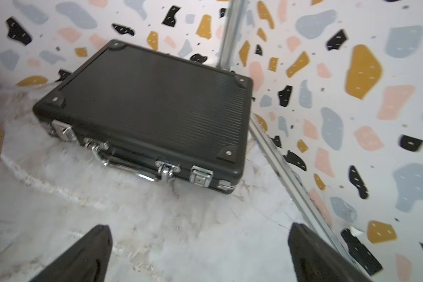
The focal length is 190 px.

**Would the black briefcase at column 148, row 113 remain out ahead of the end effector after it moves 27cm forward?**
Nope.

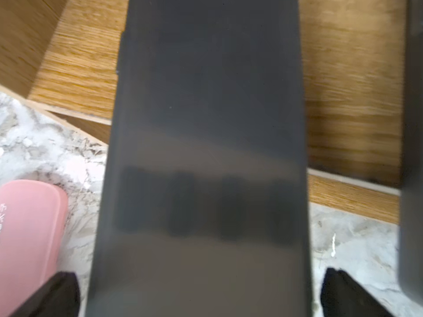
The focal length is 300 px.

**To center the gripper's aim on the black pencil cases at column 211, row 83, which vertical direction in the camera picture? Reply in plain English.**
As shown by the wrist cam, the gripper reaches the black pencil cases at column 211, row 83 in aim by moving up.

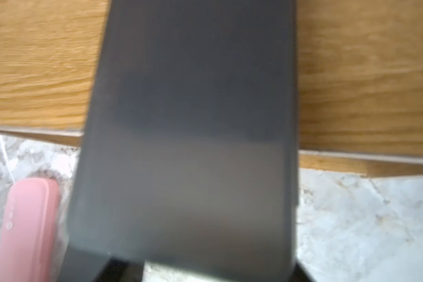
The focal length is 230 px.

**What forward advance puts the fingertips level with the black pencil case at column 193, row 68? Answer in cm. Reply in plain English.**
The forward offset of the black pencil case at column 193, row 68 from the gripper's fingertips along the gripper's pointing direction is 1.2cm.

